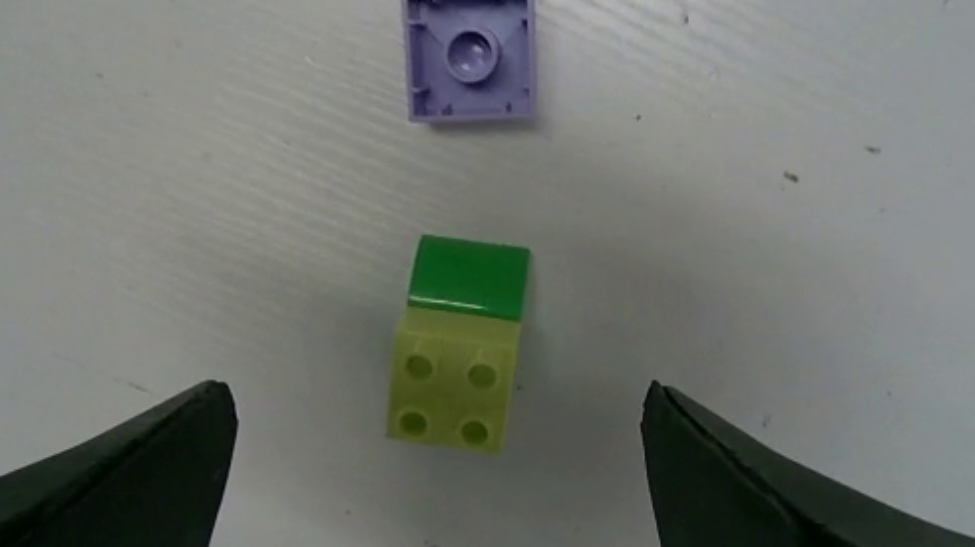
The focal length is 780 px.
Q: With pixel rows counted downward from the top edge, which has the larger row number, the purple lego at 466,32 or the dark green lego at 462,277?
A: The dark green lego
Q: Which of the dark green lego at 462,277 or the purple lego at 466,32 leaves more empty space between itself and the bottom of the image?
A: The purple lego
